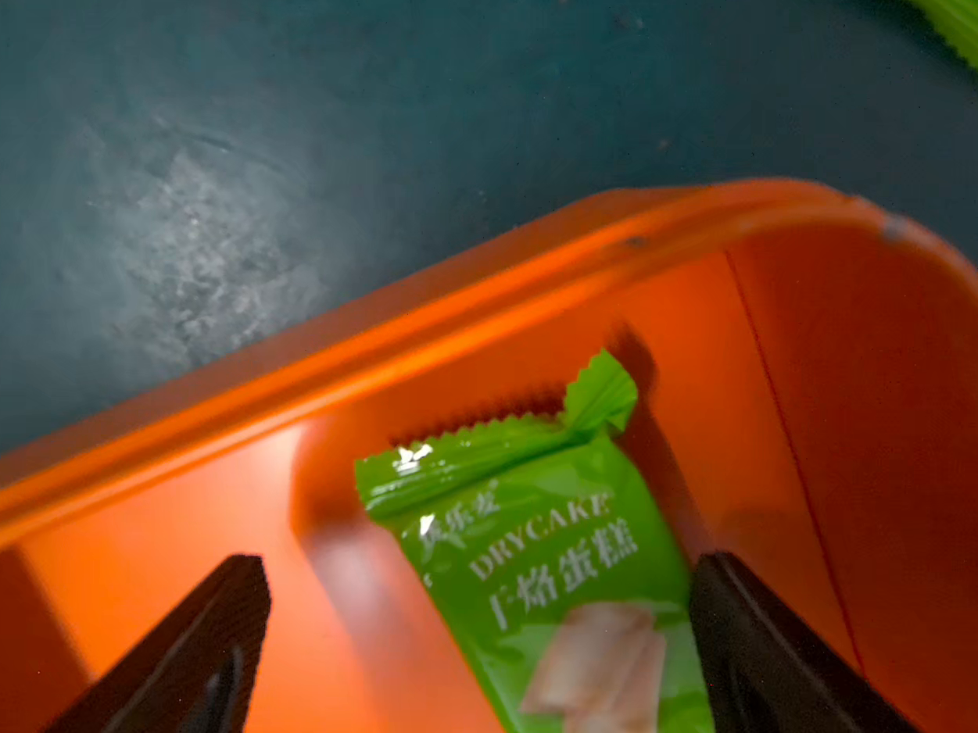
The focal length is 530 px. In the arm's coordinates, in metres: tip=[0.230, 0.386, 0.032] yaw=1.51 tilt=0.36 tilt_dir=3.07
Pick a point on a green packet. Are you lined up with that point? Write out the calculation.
Green packet: pixel (516, 506)
Spot straight below the gripper: (457, 589)
Offset right in the image ≈ 0.011 m
Offset up in the image ≈ 0.015 m
Image right, in the arm's axes = (cos(yaw), sin(yaw)) = (cos(1.51), sin(1.51)) = (0.061, 0.998)
Image up, in the arm's axes = (-sin(yaw), cos(yaw)) = (-0.998, 0.061)
Move = offset right × image right + offset up × image up = 0.011 × (0.061, 0.998) + 0.015 × (-0.998, 0.061) = (-0.014, 0.012) m
Goal = tip + move = (0.230, 0.386) + (-0.014, 0.012) = (0.216, 0.398) m
Length of the move = √((-0.014)² + 0.012²) = 0.018 m
Lined up (within 0.02 m)? 0.018 < 0.02, so yes
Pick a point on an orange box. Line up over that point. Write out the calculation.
Orange box: pixel (756, 311)
Spot straight below the gripper: (457, 589)
Offset right in the image ≈ 0.060 m
Offset up in the image ≈ 0.047 m
Image right, in the arm's axes = (cos(yaw), sin(yaw)) = (cos(1.51), sin(1.51)) = (0.061, 0.998)
Image up, in the arm's axes = (-sin(yaw), cos(yaw)) = (-0.998, 0.061)
Move = offset right × image right + offset up × image up = 0.060 × (0.061, 0.998) + 0.047 × (-0.998, 0.061) = (-0.043, 0.063) m
Goal = tip + move = (0.230, 0.386) + (-0.043, 0.063) = (0.187, 0.449) m
Length of the move = √((-0.043)² + 0.063²) = 0.076 m
Lined up to begin with (within 0.02 m)? 0.076 ≥ 0.02, so no
